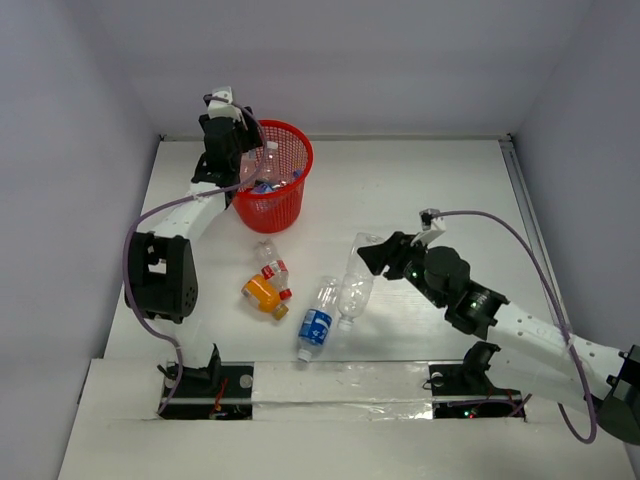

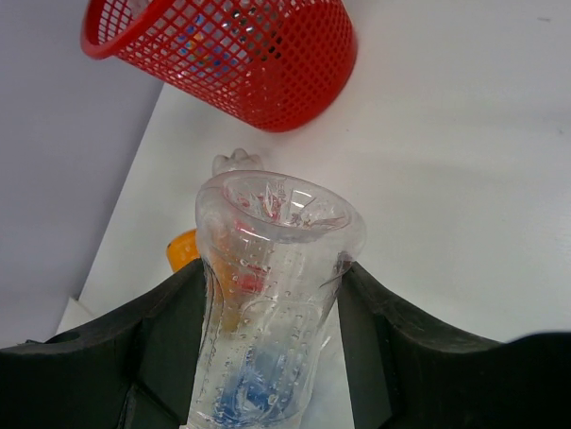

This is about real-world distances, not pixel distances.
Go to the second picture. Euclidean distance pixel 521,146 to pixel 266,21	9.1 in
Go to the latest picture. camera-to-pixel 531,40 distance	12.1 in
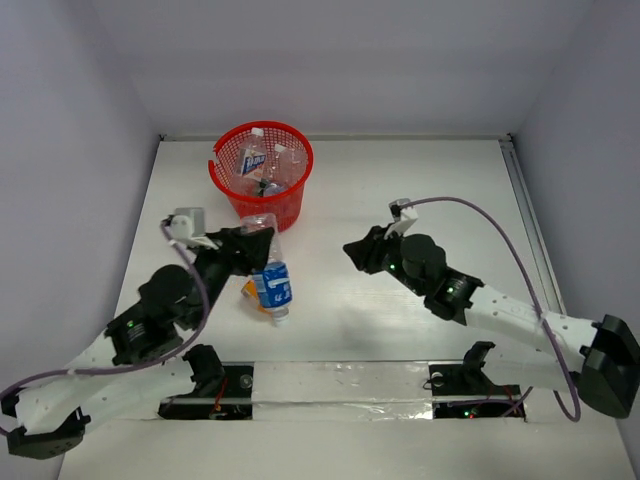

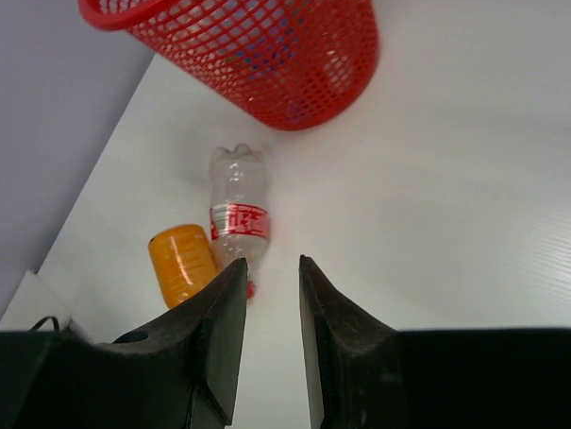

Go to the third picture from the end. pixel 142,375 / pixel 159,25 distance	11.3 in
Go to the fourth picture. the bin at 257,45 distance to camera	11.8 in
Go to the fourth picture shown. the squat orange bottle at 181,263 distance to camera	14.6 in
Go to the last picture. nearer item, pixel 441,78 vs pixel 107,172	pixel 441,78
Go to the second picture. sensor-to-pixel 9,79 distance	22.9 in
